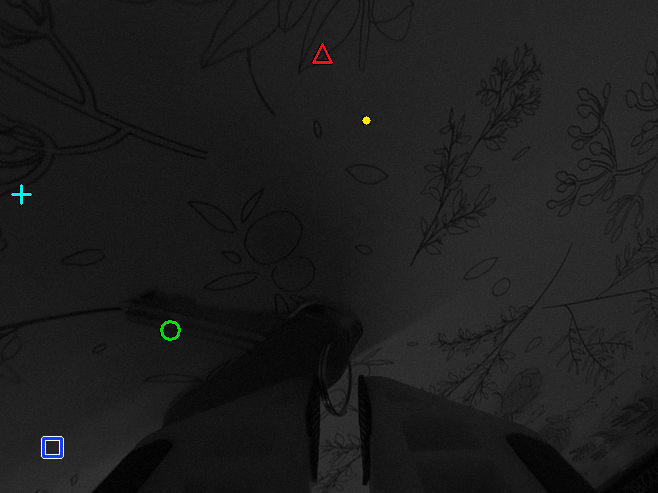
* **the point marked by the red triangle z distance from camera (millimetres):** 75
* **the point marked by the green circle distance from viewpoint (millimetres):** 84
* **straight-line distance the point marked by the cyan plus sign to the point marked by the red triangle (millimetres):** 58
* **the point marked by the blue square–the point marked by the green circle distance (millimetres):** 35
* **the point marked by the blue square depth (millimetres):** 84
